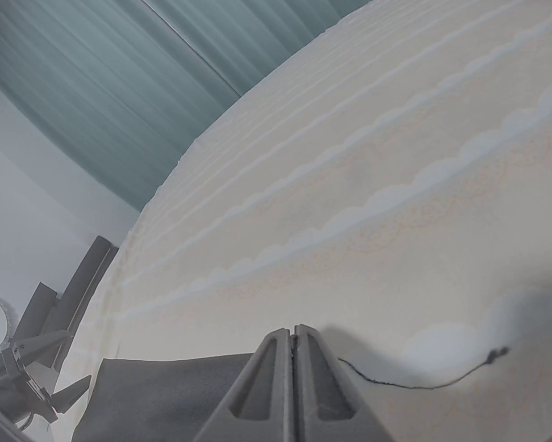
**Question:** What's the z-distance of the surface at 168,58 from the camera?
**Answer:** 121.1 cm

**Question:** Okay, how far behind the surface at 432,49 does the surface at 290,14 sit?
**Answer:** 85.8 cm

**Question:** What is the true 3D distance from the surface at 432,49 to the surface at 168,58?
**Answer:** 160.4 cm

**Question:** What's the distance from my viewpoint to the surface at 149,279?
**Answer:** 31.3 cm

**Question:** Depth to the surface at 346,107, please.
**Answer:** 21.1 cm

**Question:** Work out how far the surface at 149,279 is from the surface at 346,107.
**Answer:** 34.0 cm

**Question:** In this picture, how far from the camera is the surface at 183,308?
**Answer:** 19.5 cm

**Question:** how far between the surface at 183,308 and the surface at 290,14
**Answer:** 149.4 cm

